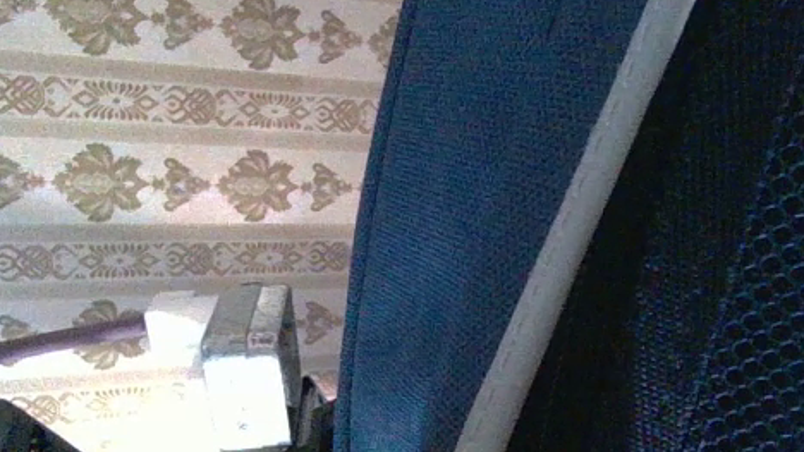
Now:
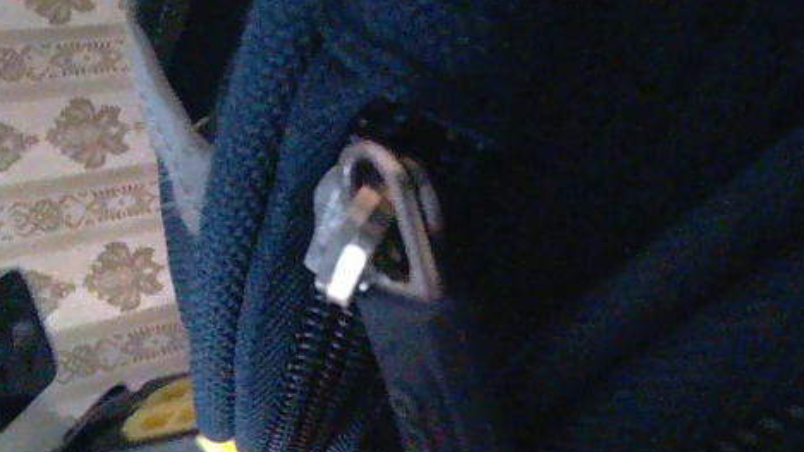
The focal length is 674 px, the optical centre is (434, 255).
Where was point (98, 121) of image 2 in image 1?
[275, 19]
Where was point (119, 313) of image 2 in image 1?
[243, 222]
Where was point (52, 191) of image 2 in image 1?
[211, 82]
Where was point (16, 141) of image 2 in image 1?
[190, 21]
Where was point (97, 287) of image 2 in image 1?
[229, 191]
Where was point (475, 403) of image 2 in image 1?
moved
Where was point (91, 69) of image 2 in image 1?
out of view
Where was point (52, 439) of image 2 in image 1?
out of view
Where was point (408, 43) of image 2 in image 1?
out of view
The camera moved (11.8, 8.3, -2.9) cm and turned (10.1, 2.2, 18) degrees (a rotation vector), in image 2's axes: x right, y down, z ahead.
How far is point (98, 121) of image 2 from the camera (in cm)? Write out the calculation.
Same point in image 1: (275, 19)
Lens distortion: small
Without the rotation = (275, 19) rotated by (-10.1, -2.2, -18) degrees = (209, 204)
Shift in x = 209 − 98 = 111 px
Pixels from centre = 209 − 434 = -225 px
Depth = (focal length × move right − pixels from centre × move ahead) / shift = (674 × 11.8 − (-225) × (-2.9)) / 111 = (7953.2 − 652.5) / 111 = 7300.7 / 111 = 65.8 cm
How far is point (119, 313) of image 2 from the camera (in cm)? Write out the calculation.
Same point in image 1: (243, 222)
Lens distortion: small
Without the rotation = (243, 222) rotated by (-10.1, -2.2, -18) degrees = (230, 406)
Shift in x = 230 − 119 = 111 px
Pixels from centre = 230 − 434 = -204 px
Depth = (focal length × move right − pixels from centre × move ahead) / shift = (674 × 11.8 − (-204) × (-2.9)) / 111 = (7953.2 − 591.6) / 111 = 7361.6 / 111 = 66.3 cm
